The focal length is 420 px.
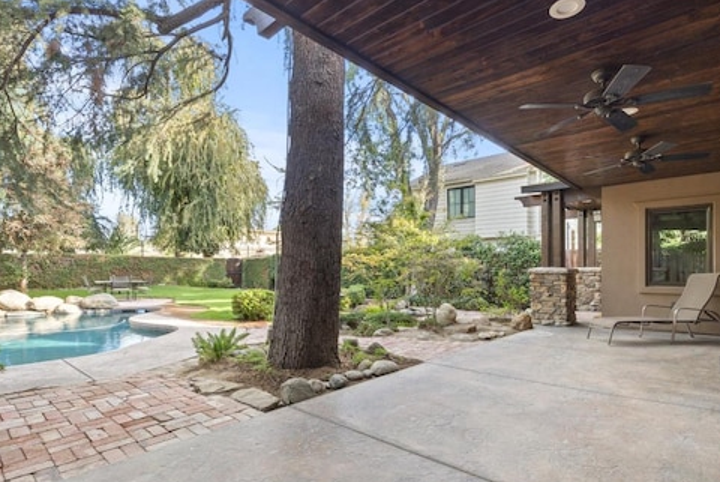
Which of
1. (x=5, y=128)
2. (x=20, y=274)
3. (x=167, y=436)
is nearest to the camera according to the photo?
(x=167, y=436)

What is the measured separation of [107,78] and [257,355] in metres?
3.31

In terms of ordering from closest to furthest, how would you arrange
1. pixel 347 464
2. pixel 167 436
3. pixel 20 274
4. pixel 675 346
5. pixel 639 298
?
pixel 347 464 → pixel 167 436 → pixel 675 346 → pixel 639 298 → pixel 20 274

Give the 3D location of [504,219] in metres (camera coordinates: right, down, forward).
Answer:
(5.20, -0.71, 14.73)

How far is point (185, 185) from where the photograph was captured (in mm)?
14458

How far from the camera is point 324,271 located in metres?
4.48

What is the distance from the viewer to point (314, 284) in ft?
14.6

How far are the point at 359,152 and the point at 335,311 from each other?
562 centimetres

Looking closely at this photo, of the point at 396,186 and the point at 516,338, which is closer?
the point at 516,338

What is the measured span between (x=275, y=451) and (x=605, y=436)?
213cm

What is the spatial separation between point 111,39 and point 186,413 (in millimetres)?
3510

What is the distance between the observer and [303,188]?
4.49 m

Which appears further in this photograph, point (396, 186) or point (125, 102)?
point (396, 186)

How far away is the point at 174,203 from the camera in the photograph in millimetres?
14686

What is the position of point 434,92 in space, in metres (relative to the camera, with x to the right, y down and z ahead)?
(0.71, -1.37, 3.97)

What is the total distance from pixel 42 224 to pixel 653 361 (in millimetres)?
15987

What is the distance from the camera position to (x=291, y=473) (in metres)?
2.24

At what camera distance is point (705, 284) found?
5828 mm

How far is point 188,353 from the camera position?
5.52m

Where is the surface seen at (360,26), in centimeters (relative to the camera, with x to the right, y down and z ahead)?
(2, -145, 297)

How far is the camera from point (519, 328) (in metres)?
7.05

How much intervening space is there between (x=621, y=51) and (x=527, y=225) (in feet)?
39.4

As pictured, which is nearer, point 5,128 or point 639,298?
point 5,128
